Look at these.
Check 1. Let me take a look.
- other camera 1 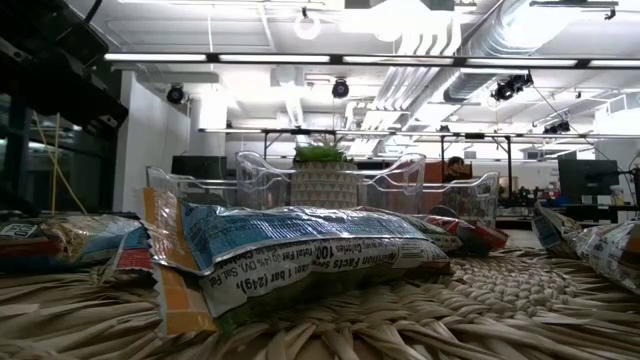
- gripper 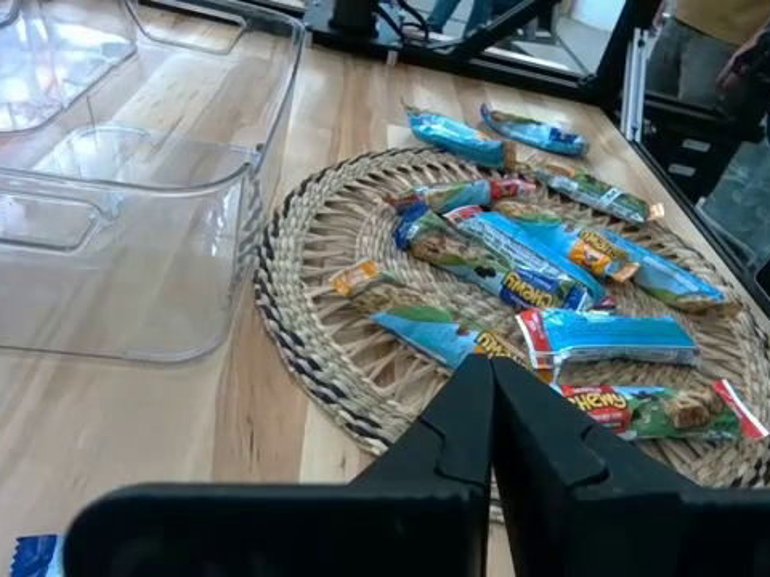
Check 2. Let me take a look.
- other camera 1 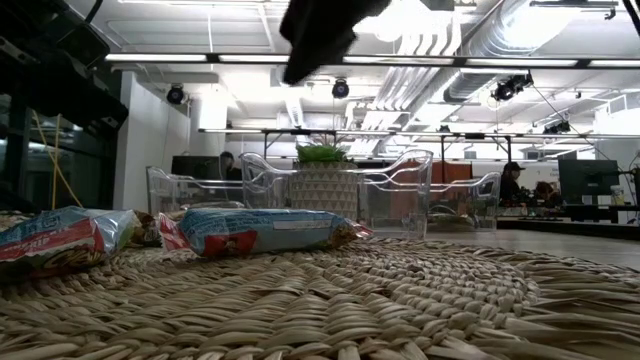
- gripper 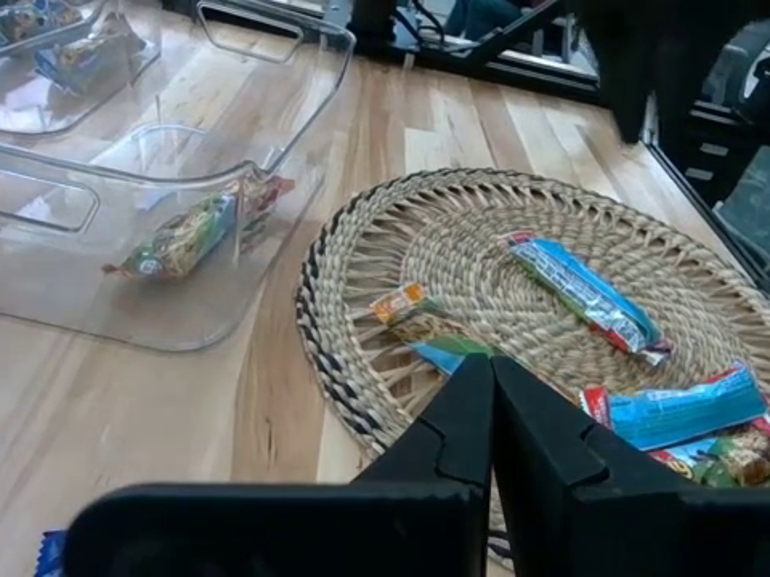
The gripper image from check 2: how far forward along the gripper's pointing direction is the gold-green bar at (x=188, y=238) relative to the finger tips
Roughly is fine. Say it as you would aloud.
eighteen centimetres
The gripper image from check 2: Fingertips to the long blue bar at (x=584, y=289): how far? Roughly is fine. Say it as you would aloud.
twenty-five centimetres
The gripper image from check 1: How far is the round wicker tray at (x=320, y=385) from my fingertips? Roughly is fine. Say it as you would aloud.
sixteen centimetres
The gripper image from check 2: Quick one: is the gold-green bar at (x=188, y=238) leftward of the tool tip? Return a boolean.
true
